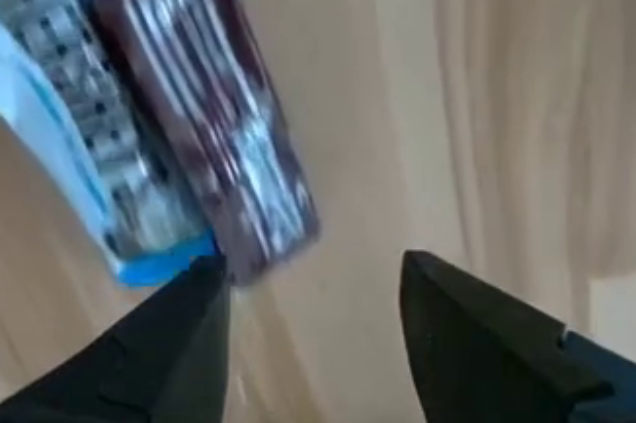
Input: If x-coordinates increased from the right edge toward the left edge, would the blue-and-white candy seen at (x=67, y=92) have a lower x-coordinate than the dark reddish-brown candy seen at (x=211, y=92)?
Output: No.
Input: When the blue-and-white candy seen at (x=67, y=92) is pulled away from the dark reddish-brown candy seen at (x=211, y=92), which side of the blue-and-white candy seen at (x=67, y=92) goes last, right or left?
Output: Right.
